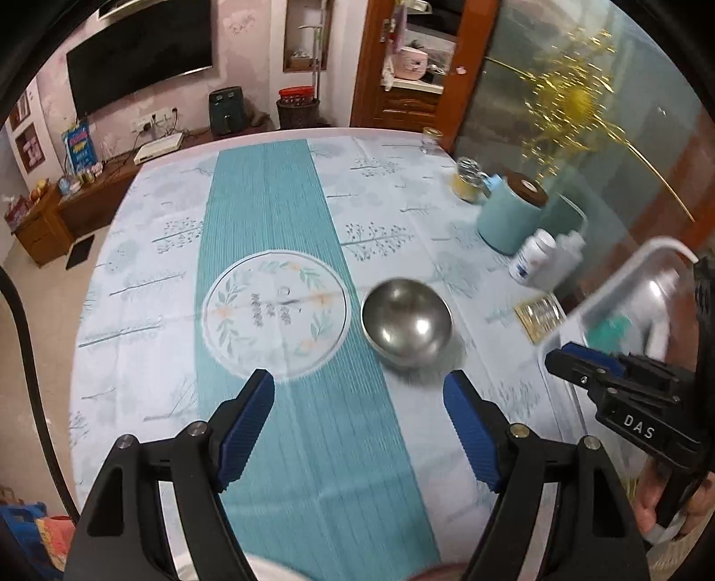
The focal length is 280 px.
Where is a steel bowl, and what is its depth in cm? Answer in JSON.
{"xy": [405, 319], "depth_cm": 33.6}
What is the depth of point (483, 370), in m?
0.34
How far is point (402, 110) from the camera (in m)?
1.26
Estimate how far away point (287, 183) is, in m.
0.50
